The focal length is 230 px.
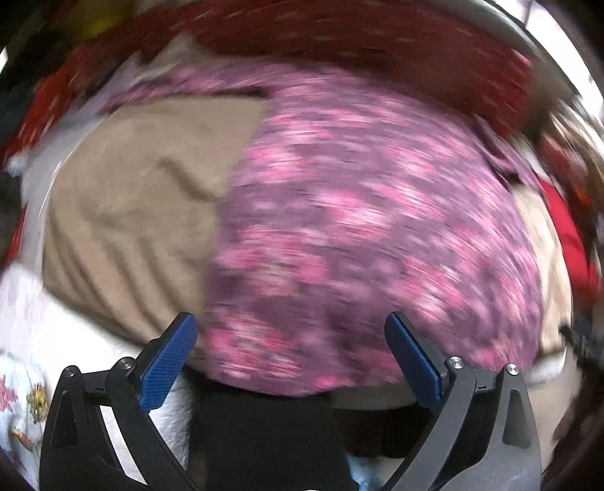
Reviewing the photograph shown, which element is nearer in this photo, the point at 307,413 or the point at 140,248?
the point at 307,413

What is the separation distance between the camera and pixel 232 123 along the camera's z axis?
0.255m

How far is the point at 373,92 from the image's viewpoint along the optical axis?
0.335 metres

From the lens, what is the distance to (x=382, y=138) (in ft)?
0.858

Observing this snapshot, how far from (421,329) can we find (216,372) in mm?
172

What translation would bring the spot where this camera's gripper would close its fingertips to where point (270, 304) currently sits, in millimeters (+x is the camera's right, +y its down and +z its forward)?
(-16, 7, 32)

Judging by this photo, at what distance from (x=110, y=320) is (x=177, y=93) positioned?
1.160 feet

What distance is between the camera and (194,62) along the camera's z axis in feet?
1.261

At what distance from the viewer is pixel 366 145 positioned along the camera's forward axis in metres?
0.248

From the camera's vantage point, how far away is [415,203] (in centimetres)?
21.7

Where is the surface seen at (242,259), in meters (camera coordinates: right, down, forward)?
(-0.038, 0.010, 0.171)

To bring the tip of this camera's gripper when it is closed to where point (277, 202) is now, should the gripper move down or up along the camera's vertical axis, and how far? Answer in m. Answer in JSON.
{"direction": "up", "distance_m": 0.072}

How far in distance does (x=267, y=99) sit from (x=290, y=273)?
10.57 inches

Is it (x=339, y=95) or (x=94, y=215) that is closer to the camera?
(x=94, y=215)

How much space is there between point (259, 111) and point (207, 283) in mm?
233

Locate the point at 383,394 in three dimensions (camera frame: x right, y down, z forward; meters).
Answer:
(0.102, 0.165, 0.207)

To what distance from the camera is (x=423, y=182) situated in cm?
23.5

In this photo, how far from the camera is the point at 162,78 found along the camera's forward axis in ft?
1.046

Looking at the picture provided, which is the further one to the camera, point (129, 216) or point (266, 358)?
point (129, 216)

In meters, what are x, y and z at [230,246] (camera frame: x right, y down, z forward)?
(-0.047, 0.000, 0.173)

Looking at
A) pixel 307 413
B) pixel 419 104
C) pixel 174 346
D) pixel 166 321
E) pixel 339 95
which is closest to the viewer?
pixel 174 346

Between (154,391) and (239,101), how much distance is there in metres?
0.347

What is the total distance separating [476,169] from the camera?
0.278 meters

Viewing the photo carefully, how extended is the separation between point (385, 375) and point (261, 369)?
11.3 centimetres

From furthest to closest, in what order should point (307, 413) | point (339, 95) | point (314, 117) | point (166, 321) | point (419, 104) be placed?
point (419, 104)
point (339, 95)
point (314, 117)
point (166, 321)
point (307, 413)

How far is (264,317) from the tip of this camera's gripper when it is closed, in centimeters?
3.9

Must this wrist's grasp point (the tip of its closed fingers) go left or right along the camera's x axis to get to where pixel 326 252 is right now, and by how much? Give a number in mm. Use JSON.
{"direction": "right", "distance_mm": 27}
